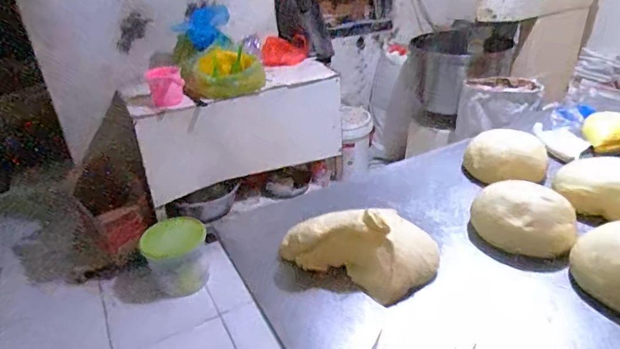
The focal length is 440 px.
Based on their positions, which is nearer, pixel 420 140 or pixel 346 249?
pixel 346 249

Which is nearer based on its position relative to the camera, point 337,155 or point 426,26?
point 337,155

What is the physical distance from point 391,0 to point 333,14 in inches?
13.54

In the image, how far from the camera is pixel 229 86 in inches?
72.56

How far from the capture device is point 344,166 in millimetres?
2259

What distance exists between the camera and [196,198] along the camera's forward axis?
1.924m

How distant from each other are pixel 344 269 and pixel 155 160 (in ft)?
4.266

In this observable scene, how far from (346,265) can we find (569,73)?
1951 millimetres

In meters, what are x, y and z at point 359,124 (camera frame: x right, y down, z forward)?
(0.250, -0.253, 2.221)

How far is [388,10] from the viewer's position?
236.4 centimetres

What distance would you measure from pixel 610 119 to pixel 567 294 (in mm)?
521

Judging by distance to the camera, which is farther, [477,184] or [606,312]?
[477,184]

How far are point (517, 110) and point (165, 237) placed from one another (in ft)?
4.595

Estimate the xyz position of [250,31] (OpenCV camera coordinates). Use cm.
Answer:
(-27.5, -66.0, 203.6)

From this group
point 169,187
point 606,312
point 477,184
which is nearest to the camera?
point 606,312

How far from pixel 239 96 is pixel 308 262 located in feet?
4.211

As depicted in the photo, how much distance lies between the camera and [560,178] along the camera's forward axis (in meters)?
0.794

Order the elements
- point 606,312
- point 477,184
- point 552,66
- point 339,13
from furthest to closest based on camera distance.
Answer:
point 339,13 > point 552,66 > point 477,184 > point 606,312

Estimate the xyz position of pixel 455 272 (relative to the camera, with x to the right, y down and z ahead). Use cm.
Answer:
(22.5, 15.1, 68.1)

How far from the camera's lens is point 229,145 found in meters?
1.904

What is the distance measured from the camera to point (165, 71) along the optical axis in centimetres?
177.5

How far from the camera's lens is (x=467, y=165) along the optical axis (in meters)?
0.895

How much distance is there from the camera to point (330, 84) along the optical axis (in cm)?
198.4
